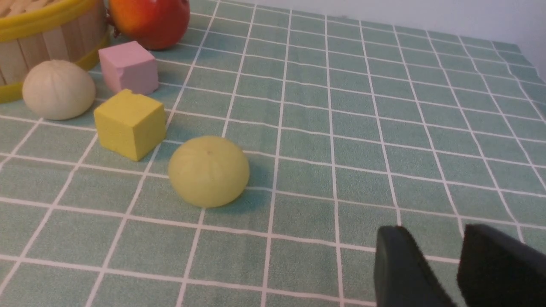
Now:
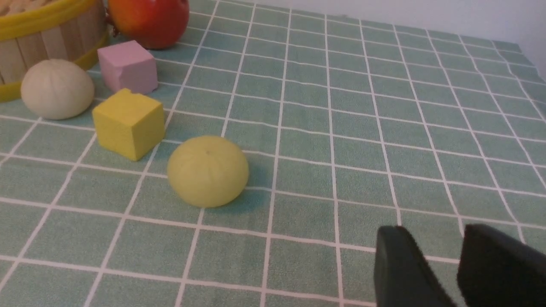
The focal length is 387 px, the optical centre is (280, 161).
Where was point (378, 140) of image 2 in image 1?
[378, 140]
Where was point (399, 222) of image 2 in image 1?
[399, 222]
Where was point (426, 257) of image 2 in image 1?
[426, 257]
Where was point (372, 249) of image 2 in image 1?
[372, 249]
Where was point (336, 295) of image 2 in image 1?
[336, 294]
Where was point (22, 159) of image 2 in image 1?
[23, 159]
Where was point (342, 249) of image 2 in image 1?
[342, 249]
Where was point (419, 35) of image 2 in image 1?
[418, 36]
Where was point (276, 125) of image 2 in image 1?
[276, 126]
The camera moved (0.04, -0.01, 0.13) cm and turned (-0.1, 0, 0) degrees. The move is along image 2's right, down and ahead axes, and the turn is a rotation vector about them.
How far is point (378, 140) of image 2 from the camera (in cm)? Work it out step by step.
Match in image 1: (378, 140)
Lens distortion: small
Without the rotation = (378, 140) rotated by (0.1, 0, 0) degrees = (378, 139)
Parallax in y = 139 − 140 = -1 px, too small to triangulate
Estimated depth ≈ 35.7 cm
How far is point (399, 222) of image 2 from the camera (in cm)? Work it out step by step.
Match in image 1: (399, 222)
Lens distortion: small
Without the rotation = (399, 222) rotated by (0.1, 0, 0) degrees = (399, 221)
Parallax in y = 221 − 222 = -1 px, too small to triangulate
Estimated depth ≈ 28.9 cm
